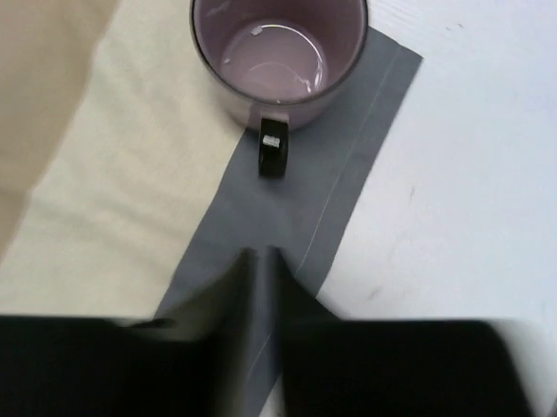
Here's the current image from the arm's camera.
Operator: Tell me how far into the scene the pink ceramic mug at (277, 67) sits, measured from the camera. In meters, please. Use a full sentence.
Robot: The z-distance from the camera to the pink ceramic mug at (277, 67) is 0.263 meters.
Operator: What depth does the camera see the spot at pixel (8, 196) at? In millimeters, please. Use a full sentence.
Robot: The range from the camera to the spot at pixel (8, 196) is 248 millimeters.
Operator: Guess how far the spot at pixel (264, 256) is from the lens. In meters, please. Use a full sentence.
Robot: Relative to the camera, the spot at pixel (264, 256) sits at a depth of 0.262 meters.
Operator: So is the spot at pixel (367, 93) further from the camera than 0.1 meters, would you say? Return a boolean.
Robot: True
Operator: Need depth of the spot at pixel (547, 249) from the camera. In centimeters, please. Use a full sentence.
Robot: In camera coordinates, the spot at pixel (547, 249) has a depth of 28.2 centimeters.
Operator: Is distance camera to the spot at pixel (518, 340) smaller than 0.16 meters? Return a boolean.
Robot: False
